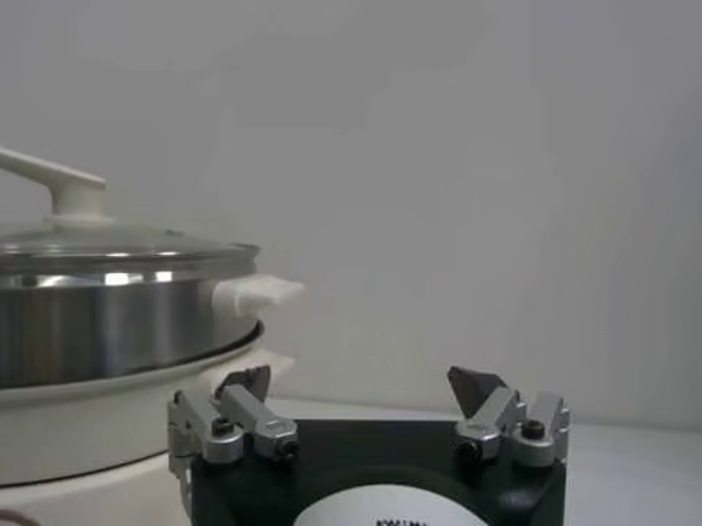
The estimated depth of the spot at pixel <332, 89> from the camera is 24 in.
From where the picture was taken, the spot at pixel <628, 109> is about 22 in away.
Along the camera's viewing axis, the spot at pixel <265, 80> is 25 in out.
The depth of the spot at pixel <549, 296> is 23 in.
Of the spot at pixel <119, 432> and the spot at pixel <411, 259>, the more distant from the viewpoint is the spot at pixel <411, 259>.
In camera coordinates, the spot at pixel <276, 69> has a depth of 25 in.
